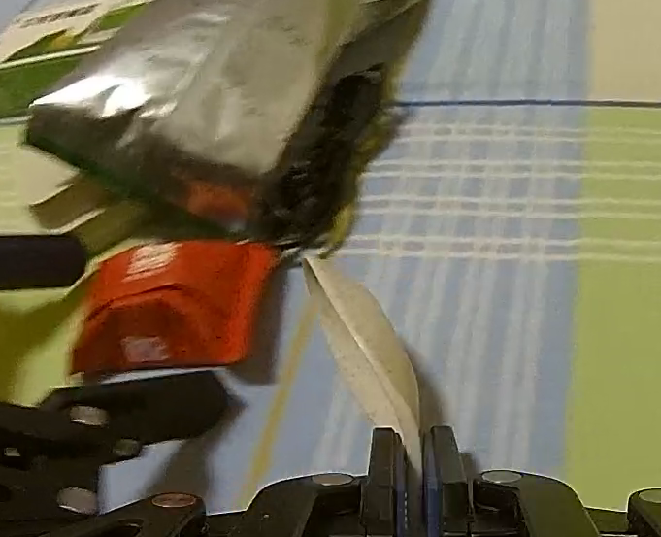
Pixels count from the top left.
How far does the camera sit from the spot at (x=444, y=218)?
22.4 cm.
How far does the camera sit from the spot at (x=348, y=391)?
19.0 cm.
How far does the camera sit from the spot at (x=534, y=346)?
18.5 cm.
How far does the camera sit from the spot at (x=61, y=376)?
21.9 cm.
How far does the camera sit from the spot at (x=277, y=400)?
19.4 cm.
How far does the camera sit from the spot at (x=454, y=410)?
17.9 cm.
